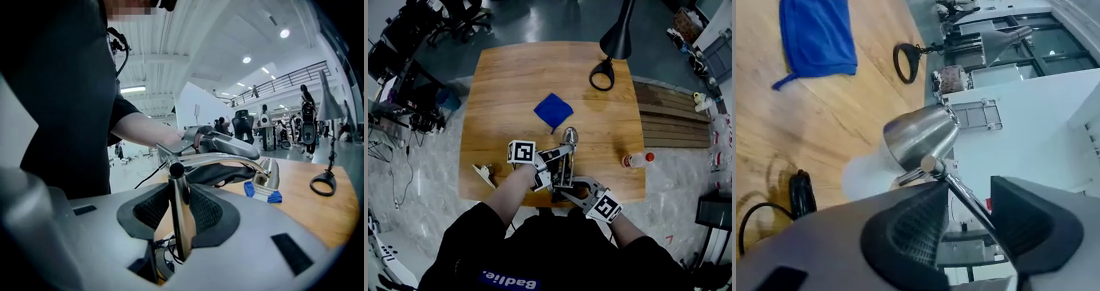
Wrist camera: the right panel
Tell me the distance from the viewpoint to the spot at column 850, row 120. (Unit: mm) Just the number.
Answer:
277
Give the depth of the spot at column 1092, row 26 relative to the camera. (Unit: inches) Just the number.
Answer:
53.4
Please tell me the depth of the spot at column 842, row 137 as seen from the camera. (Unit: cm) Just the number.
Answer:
26.0
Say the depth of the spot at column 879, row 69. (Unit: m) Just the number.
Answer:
0.362
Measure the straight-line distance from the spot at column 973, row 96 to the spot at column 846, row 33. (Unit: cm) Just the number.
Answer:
283.8
